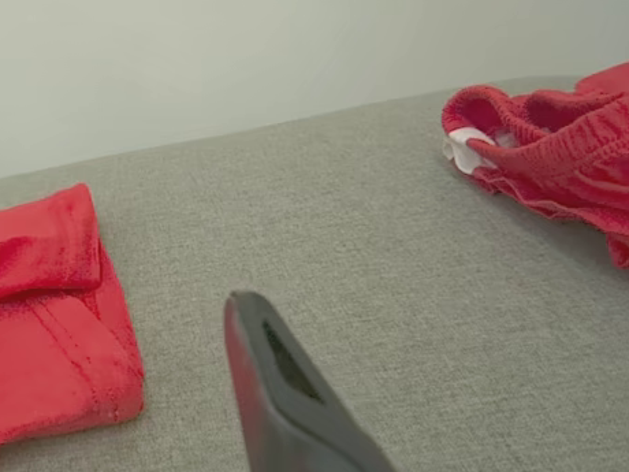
Which of these two is further from the camera: pixel (x=297, y=188), pixel (x=453, y=346)? Reply in plain English.
I'd go with pixel (x=297, y=188).

Which of these two is further from the camera: pixel (x=484, y=289), pixel (x=287, y=106)? Reply in plain English.
I'd go with pixel (x=287, y=106).

Which of these two is further from the camera: pixel (x=162, y=397), pixel (x=305, y=142)? Reply in plain English.
I'd go with pixel (x=305, y=142).

What's the depth to pixel (x=149, y=241)? Reply in plain English.
It's about 0.318 m away.

Say how far pixel (x=297, y=188) is from pixel (x=287, y=106). Reply in plain English.
Roughly 0.306 m.

Give an estimate of the distance between pixel (x=149, y=241) and pixel (x=305, y=142). Reply in plain English.
Around 0.140 m.

